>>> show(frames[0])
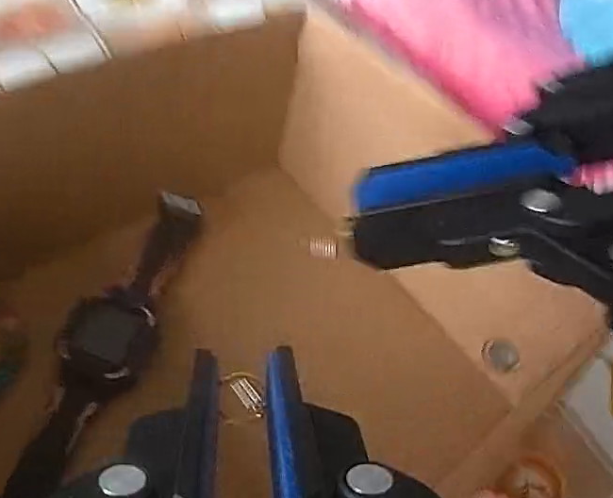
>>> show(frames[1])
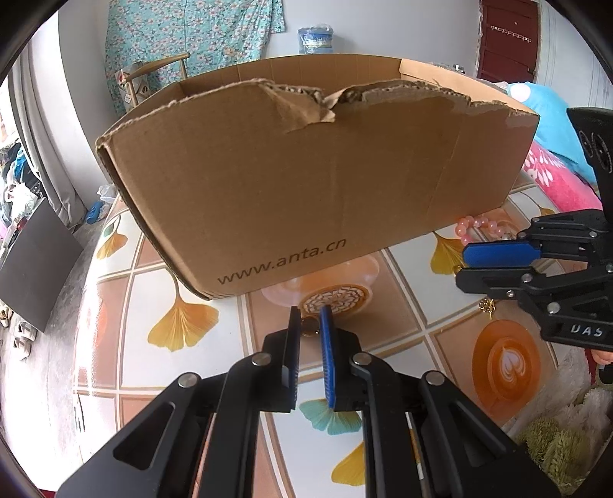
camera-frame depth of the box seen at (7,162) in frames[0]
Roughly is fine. 220 millimeters
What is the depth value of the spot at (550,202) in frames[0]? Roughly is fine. 119 millimeters
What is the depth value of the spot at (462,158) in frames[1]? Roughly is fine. 106 millimeters
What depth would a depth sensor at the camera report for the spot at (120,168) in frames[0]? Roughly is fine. 269 millimeters
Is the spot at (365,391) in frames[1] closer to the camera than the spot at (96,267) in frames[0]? yes
